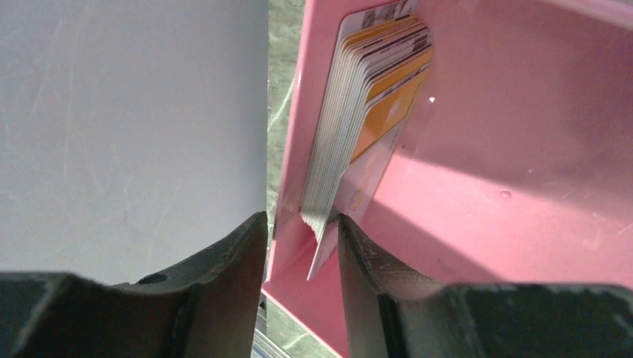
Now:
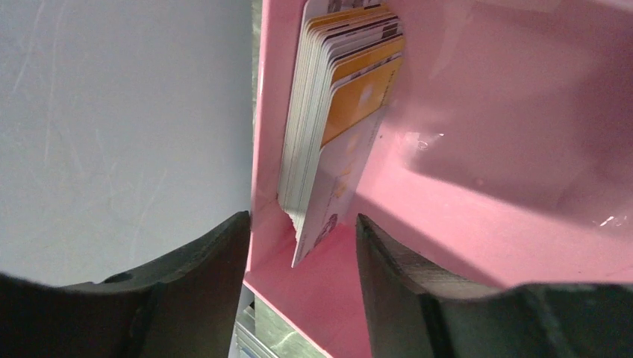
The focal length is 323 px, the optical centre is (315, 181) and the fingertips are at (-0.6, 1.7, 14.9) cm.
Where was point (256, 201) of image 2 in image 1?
[281, 213]
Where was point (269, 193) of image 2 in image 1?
[294, 206]
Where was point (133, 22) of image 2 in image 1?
[149, 36]
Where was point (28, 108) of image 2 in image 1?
[47, 127]
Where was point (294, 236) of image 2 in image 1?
[313, 248]
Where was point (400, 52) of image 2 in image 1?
[428, 63]
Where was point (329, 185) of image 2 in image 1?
[348, 198]
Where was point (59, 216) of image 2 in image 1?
[78, 231]
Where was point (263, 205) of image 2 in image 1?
[288, 218]
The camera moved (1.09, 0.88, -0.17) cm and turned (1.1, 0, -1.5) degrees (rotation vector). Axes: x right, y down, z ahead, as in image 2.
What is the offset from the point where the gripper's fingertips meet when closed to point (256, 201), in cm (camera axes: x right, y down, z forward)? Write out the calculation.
Same point in image 1: (281, 213)
Lens distortion: small
Without the rotation = (281, 213) rotated by (-1.1, 0, 1.5) degrees = (280, 218)
Shift in x = 280 - 256 = 24 px
Pixels from centre = 280 - 315 = -35 px
Depth = (focal length * move right - pixels from centre * move ahead) / shift = (323 * 1.09 - (-35) * (-0.17)) / 24 = (352.07 - 5.95) / 24 = 346.12 / 24 = 14.4 cm
Right of the camera = (x - centre x) * depth / focal length = (256 - 315) * 14.4 / 323 = -2.6 cm
Down from the camera = (y - centre y) * depth / focal length = (201 - 181) * 14.4 / 323 = 0.9 cm
Offset = (right, down, depth) - fingertips = (-2.6, 0.9, 14.4) - (-0.6, 1.7, 14.9) = (-2.0, -0.8, -0.5) cm
Between the fingers? maybe
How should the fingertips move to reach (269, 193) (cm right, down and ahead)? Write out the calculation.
Same point in image 1: (294, 206)
Lens distortion: small
Without the rotation = (294, 206) rotated by (-1.1, 0, 1.5) degrees = (293, 212)
Shift in x = 293 - 269 = 24 px
Pixels from centre = 293 - 315 = -22 px
Depth = (focal length * move right - pixels from centre * move ahead) / shift = (323 * 1.09 - (-22) * (-0.17)) / 24 = (352.07 - 3.74) / 24 = 348.33 / 24 = 14.5 cm
Right of the camera = (x - centre x) * depth / focal length = (269 - 315) * 14.5 / 323 = -2.1 cm
Down from the camera = (y - centre y) * depth / focal length = (193 - 181) * 14.5 / 323 = 0.5 cm
Offset = (right, down, depth) - fingertips = (-2.1, 0.5, 14.5) - (-0.6, 1.7, 14.9) = (-1.5, -1.2, -0.4) cm
Between the fingers? maybe
